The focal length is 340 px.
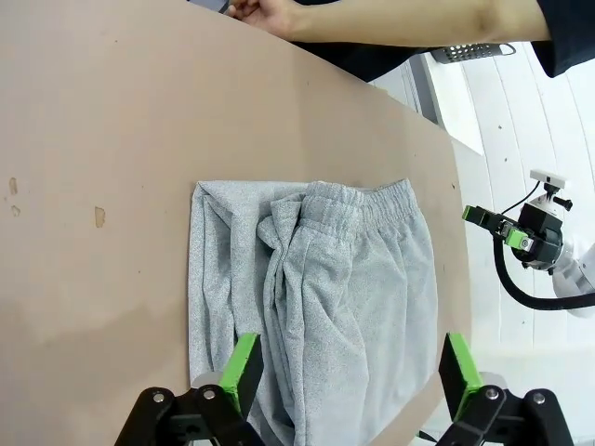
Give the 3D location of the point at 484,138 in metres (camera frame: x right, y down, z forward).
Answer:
(0.941, -0.443, 1.462)

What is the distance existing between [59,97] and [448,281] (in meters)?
0.68

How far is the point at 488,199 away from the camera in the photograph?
148.3 centimetres

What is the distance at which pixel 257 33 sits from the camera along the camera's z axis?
300 millimetres

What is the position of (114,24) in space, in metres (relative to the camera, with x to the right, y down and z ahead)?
(-0.133, -0.148, 0.188)

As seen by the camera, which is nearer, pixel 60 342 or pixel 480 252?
pixel 60 342

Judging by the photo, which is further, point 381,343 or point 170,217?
point 381,343

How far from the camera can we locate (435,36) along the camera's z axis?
1.140 ft

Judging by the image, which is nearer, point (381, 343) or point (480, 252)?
point (381, 343)

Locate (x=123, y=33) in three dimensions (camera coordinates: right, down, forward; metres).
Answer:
(-0.127, -0.141, 0.194)

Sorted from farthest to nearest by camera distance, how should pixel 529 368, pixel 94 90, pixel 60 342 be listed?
1. pixel 529 368
2. pixel 94 90
3. pixel 60 342

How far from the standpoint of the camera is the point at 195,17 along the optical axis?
24.3 centimetres

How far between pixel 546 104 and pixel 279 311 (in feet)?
5.63

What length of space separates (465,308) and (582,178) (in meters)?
1.14

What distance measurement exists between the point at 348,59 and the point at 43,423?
494mm

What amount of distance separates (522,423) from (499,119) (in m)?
1.73

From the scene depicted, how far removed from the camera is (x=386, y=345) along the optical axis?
0.32 metres

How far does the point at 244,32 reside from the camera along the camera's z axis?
0.28 metres

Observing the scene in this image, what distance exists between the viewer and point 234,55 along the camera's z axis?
273mm

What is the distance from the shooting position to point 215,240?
0.24 meters

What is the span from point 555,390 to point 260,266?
6.478ft

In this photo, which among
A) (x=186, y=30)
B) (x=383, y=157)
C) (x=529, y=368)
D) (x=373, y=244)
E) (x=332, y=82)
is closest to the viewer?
(x=186, y=30)

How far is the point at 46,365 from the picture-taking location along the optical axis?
14.2 centimetres
